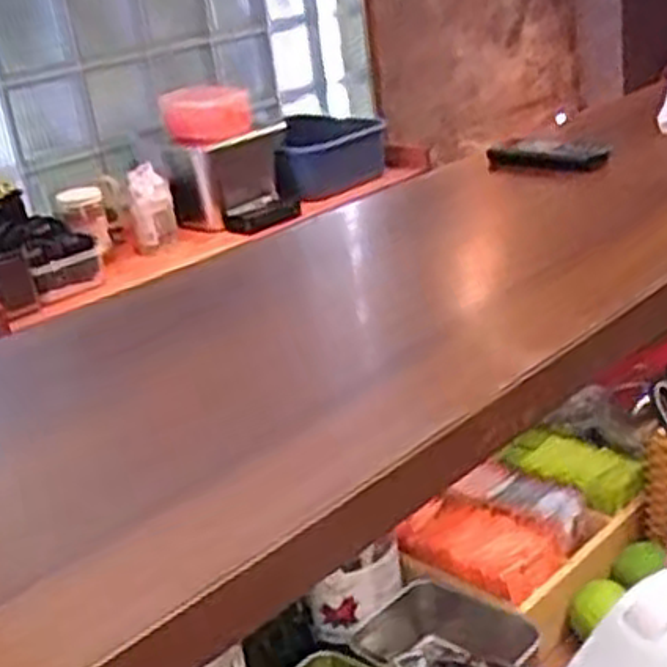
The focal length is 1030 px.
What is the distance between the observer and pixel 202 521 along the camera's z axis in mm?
492

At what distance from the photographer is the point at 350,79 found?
2.808 metres

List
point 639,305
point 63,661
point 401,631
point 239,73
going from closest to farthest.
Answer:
1. point 63,661
2. point 639,305
3. point 401,631
4. point 239,73

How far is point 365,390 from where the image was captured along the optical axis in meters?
0.608

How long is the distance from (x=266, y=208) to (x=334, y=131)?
0.924ft

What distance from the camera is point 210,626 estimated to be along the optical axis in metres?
0.446

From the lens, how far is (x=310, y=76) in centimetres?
263.9

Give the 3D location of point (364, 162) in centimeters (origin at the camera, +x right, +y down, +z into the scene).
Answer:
(7.5, -40.9, 245.6)

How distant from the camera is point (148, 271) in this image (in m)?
2.080

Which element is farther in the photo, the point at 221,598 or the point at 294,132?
the point at 294,132

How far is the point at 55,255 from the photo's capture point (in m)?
1.970

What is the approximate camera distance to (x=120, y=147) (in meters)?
2.300

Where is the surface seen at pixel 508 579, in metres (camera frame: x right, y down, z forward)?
(0.140, 0.196, 0.812)

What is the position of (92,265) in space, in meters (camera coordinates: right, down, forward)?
(-0.465, -0.134, 2.040)

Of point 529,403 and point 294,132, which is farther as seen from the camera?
point 294,132

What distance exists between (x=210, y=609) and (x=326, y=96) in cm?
237.7

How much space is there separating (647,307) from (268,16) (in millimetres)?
1999

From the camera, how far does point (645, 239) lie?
72.7 cm

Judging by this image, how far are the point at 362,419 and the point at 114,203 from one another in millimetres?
1695

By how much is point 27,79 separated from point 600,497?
1.801 metres

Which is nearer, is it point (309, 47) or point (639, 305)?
point (639, 305)

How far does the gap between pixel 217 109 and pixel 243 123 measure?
0.067 metres

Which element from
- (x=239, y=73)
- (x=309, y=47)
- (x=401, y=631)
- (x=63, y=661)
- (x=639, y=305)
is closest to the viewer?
(x=63, y=661)
